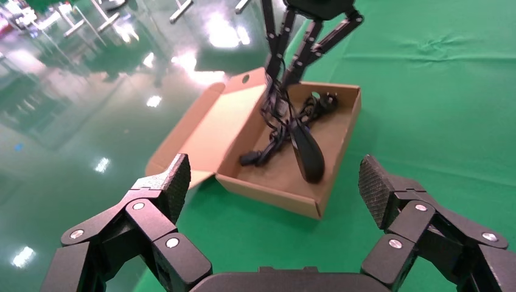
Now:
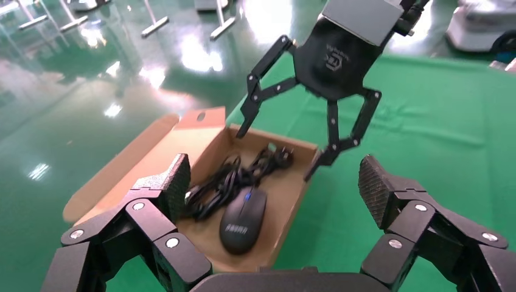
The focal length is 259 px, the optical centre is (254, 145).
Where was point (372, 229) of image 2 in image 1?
[425, 154]
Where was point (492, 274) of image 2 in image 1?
on the gripper
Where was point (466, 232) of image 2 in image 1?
on the gripper
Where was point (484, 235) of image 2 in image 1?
on the gripper
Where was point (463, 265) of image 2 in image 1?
on the gripper
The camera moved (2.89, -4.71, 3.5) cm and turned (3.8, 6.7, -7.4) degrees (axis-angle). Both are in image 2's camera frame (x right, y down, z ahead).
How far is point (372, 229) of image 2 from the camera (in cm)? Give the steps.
Match in image 1: (425, 154)
Lens distortion: small
Without the rotation = (425, 154) rotated by (-3.8, -6.7, 7.4) degrees = (382, 189)
Shift in y = 189 - 229 = -40 px
Pixels from centre = 189 - 145 = 44 px
Depth = (focal length * move down - pixels from centre * move ahead) / shift = (259 * (-4.71) - 44 * 3.5) / (-40) = (-1219.89 - 154) / (-40) = -1373.89 / (-40) = 34.3 cm
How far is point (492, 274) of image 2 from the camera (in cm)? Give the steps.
Match in image 1: it moves with the camera, so can't triangulate
Depth ≈ 7.9 cm
